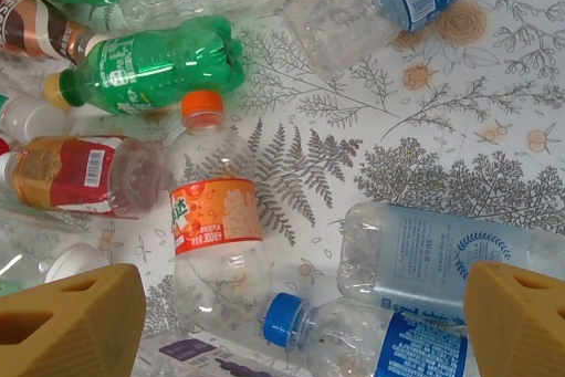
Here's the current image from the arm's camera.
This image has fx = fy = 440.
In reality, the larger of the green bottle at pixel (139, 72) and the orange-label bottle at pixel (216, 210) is the green bottle.
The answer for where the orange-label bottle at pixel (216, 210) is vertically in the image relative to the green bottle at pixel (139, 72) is down.
